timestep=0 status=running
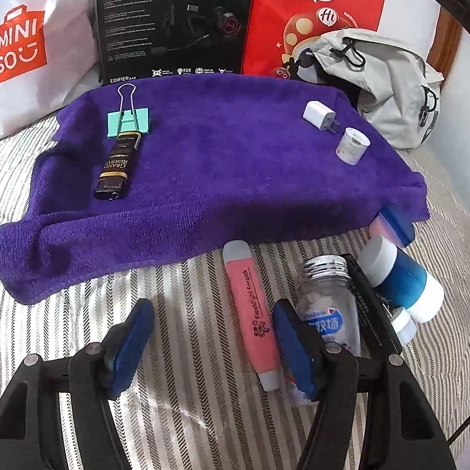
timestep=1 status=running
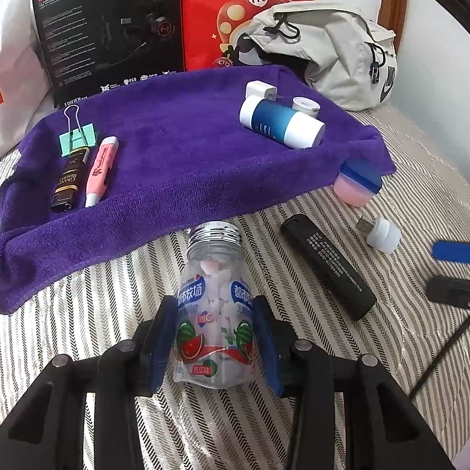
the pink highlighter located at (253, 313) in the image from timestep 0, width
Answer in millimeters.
~17 mm
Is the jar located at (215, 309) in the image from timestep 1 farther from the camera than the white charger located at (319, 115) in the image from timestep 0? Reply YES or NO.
NO
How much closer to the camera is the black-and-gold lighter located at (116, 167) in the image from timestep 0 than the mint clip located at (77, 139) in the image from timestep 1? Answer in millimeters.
32 mm
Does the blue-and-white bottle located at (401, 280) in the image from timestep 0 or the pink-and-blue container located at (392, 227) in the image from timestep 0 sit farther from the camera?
The pink-and-blue container
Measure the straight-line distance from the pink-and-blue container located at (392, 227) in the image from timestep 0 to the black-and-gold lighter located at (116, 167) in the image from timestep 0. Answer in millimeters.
~216 mm
